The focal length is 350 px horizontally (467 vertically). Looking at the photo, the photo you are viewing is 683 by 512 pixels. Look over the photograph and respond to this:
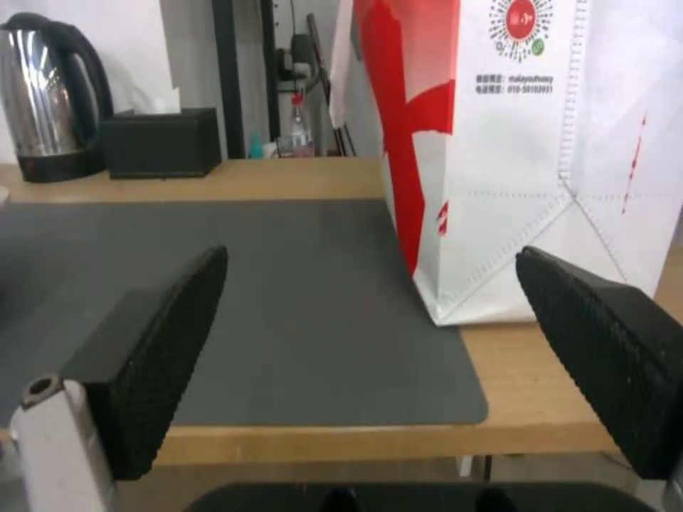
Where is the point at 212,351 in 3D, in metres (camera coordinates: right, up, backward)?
(-0.106, -0.062, -0.285)

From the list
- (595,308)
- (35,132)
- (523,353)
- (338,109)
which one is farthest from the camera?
(35,132)

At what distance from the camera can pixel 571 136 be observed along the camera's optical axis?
257 mm

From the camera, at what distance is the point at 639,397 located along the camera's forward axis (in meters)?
0.07

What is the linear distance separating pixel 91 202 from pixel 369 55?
0.54 m

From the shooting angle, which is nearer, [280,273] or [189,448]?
[189,448]

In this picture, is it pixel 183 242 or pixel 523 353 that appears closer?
pixel 523 353

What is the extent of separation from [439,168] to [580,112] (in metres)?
0.10

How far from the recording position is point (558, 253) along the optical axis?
0.28 m

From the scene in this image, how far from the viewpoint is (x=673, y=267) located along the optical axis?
15.64 inches

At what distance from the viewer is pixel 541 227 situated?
275mm

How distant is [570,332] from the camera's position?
0.10 m

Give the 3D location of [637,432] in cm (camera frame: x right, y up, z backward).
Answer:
(6.7, -3.1, -7.6)

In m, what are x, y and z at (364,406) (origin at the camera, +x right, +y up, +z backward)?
(0.017, -0.079, -0.235)

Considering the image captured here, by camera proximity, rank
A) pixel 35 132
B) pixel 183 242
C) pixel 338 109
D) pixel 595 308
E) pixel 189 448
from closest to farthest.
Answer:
1. pixel 595 308
2. pixel 189 448
3. pixel 338 109
4. pixel 183 242
5. pixel 35 132

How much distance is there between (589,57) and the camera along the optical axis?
0.804 ft

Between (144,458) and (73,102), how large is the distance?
2.781ft

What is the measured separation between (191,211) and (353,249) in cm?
28.7

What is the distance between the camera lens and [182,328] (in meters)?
0.09

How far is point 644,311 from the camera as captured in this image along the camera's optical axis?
83mm

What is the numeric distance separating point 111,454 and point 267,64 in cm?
146.2

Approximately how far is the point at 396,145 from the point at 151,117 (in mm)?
577

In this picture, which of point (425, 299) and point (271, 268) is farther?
point (271, 268)
